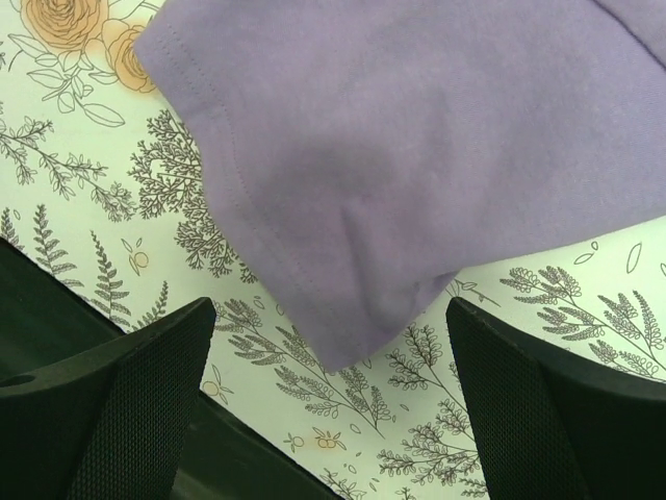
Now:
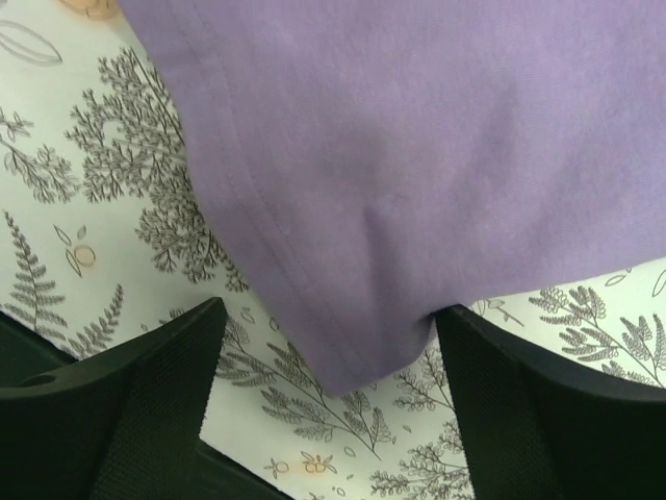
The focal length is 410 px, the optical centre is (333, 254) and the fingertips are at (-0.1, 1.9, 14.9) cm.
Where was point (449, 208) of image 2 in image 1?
[406, 202]
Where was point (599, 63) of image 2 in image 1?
[517, 69]
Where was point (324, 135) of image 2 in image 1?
[291, 152]
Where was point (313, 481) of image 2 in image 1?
[327, 457]
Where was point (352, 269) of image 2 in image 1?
[335, 259]
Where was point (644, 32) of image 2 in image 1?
[550, 40]
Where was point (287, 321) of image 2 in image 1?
[287, 305]
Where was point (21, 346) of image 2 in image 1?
[101, 332]
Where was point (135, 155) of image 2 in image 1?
[172, 183]
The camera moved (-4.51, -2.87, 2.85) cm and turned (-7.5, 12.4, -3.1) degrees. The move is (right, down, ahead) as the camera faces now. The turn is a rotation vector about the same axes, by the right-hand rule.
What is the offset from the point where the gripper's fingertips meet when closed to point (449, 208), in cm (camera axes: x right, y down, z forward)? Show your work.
Same point in image 1: (406, 202)
Lens distortion: small
With the camera's turn undone = (406, 202) rotated by (7.5, -12.4, 3.1) degrees = (321, 149)
Shift in x = 321 - 449 = -128 px
Pixels from centre = 321 - 333 = -12 px
Depth = (focal length * move right - pixels from centre * move ahead) / shift = (410 * (-4.51) - (-12) * 2.85) / (-128) = (-1849.1 - (-34.2)) / (-128) = -1814.9 / (-128) = 14.2 cm
Right of the camera = (x - centre x) * depth / focal length = (449 - 333) * 14.2 / 410 = 4.0 cm
Down from the camera = (y - centre y) * depth / focal length = (208 - 254) * 14.2 / 410 = -1.6 cm
From the fingertips = (right, down, depth) - fingertips = (4.0, -1.6, 14.2) - (-0.1, 1.9, 14.9) = (4.1, -3.5, -0.7) cm
Between the fingers? no
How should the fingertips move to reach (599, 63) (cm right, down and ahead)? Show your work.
Same point in image 1: (517, 69)
Lens distortion: small
With the camera's turn undone = (517, 69) rotated by (7.5, -12.4, 3.1) degrees = (438, 25)
Shift in x = 438 - 599 = -161 px
Pixels from centre = 438 - 333 = 105 px
Depth = (focal length * move right - pixels from centre * move ahead) / shift = (410 * (-4.51) - 105 * 2.85) / (-161) = (-1849.1 - 299.25) / (-161) = -2148.35 / (-161) = 13.3 cm
Right of the camera ~ 8.7 cm
Down from the camera ~ -6.4 cm
From the fingertips = (right, down, depth) - fingertips = (8.7, -6.4, 13.3) - (-0.1, 1.9, 14.9) = (8.8, -8.3, -1.6) cm
Between the fingers? no
